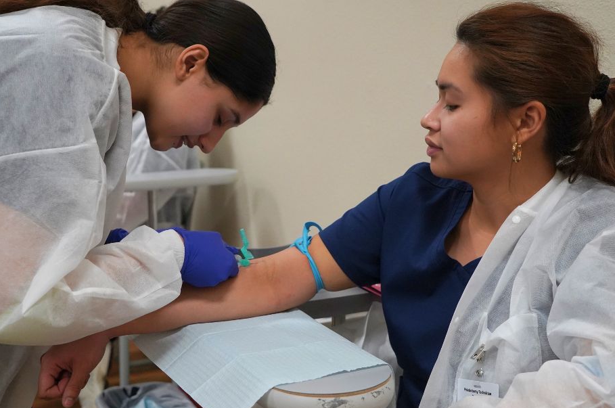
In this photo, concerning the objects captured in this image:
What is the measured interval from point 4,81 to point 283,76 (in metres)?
1.79

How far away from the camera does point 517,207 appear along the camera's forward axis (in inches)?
46.1

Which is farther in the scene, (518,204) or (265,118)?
(265,118)

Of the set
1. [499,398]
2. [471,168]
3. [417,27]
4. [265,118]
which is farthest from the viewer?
[265,118]

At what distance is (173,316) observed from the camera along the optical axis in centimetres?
120

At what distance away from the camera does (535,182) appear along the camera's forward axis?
3.97 ft

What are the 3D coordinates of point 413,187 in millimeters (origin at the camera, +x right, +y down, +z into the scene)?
(213, -33, 1387)

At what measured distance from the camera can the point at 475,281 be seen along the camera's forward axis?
3.78 ft

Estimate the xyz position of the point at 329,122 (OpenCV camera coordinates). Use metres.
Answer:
(0.08, -0.28, 2.40)

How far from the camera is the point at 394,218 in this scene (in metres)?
1.38

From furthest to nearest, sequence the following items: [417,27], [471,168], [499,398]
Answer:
1. [417,27]
2. [471,168]
3. [499,398]

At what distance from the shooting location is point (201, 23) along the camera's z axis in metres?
1.27

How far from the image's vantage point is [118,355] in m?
3.18

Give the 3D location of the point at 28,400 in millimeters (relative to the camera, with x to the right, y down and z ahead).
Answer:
(-491, 346, 1213)

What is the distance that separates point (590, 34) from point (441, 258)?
468 mm

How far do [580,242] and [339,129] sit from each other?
1.34 m

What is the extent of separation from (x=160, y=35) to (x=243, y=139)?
187cm

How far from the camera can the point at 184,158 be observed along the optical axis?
3.15 meters

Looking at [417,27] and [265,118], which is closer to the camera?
[417,27]

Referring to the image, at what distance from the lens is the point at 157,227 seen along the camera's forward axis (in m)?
3.16

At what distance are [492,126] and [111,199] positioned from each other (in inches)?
25.9

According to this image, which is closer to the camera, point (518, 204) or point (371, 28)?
point (518, 204)

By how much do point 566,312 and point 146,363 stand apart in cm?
244
